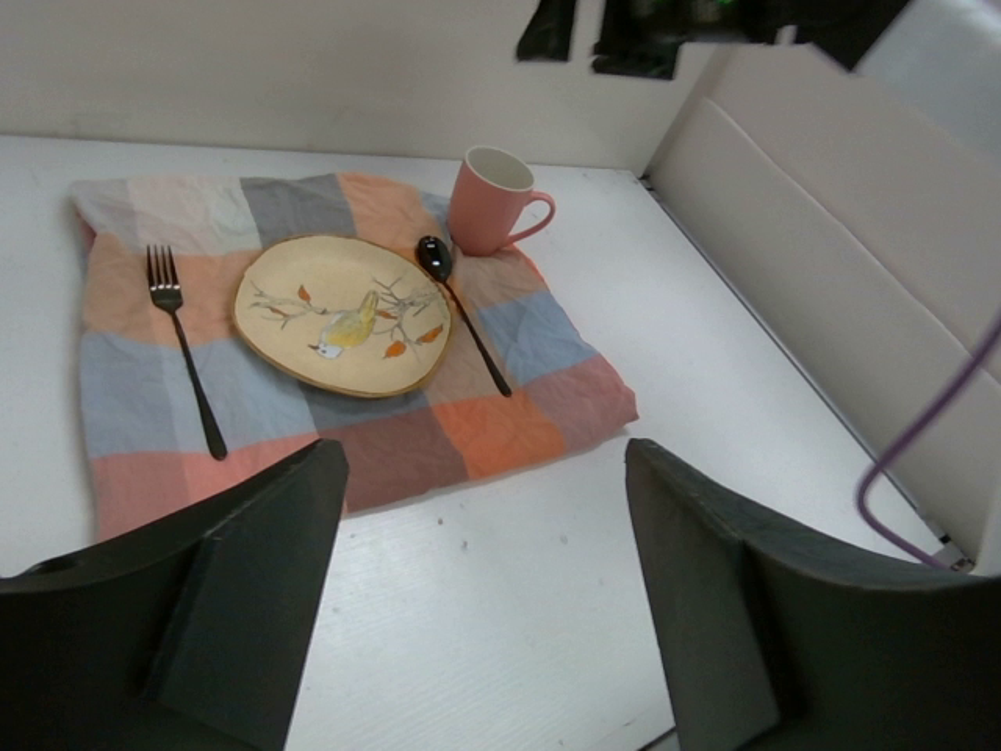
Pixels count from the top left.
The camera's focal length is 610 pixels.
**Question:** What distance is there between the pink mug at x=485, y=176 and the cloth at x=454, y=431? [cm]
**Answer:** 31.7 centimeters

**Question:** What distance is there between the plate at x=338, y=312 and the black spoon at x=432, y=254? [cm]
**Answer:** 13.1 centimeters

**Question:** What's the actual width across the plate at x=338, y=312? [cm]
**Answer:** 19.0 centimeters

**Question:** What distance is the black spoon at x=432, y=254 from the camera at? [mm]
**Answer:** 647 millimeters

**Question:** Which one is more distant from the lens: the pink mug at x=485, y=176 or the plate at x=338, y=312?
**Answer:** The pink mug

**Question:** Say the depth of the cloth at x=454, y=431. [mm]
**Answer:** 533 millimeters

